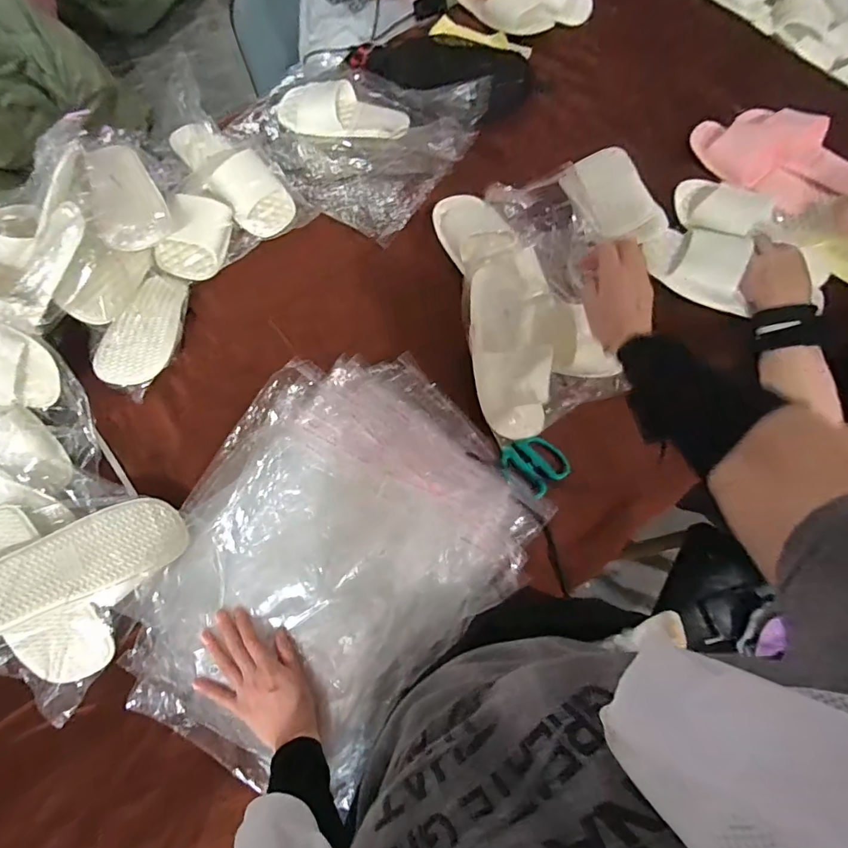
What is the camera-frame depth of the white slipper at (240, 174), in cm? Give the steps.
Edges: (188, 123), (286, 232)
Real size across the line of sight ≈ 24.4 cm
Size in pixels = sqrt((286 - 188)^2 + (232 - 123)^2) = 147 px
Focal length ≈ 460 px
Distance = focal length * real size / size in pixels = 460 * 24.4 / 147 = 76.4 cm
